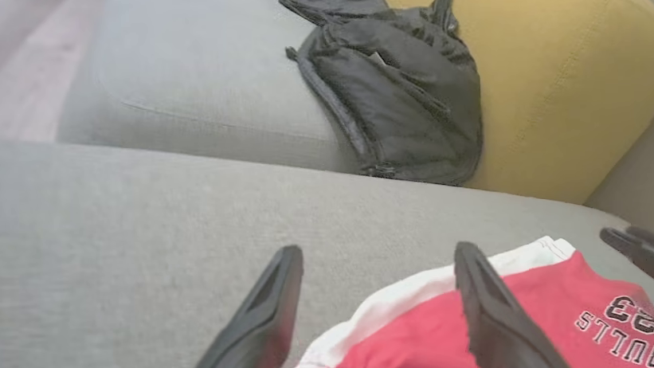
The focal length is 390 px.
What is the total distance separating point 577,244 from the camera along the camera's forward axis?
40.2 cm

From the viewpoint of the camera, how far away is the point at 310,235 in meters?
0.266

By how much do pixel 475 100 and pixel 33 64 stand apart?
1164 mm

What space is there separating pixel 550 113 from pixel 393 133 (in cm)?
28.7

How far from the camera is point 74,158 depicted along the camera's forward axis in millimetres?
270

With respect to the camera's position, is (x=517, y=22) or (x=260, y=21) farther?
(x=260, y=21)

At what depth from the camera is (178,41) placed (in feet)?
1.830

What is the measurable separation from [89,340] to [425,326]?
0.145m

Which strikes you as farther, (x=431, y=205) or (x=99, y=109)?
(x=99, y=109)

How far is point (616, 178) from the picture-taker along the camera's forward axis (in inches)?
28.04

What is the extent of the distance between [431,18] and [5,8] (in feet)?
4.600

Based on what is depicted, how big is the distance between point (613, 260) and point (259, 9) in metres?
0.775

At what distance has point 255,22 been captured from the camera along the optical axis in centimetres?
73.5

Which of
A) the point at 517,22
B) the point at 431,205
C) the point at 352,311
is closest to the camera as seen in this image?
the point at 352,311

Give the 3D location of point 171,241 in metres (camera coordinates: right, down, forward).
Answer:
(-0.085, 0.032, 0.226)

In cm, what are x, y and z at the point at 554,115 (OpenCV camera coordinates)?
(36.3, -11.0, 59.2)

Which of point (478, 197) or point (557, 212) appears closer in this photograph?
point (478, 197)

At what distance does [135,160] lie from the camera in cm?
28.9

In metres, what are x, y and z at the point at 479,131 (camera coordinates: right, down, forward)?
(0.253, -0.087, 0.629)

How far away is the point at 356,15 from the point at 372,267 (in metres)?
0.760

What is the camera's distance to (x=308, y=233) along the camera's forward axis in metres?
0.267

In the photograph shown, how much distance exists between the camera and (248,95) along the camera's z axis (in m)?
0.506

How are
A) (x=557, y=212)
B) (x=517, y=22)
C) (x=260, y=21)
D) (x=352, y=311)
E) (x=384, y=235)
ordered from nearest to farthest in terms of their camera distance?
(x=352, y=311)
(x=384, y=235)
(x=557, y=212)
(x=517, y=22)
(x=260, y=21)
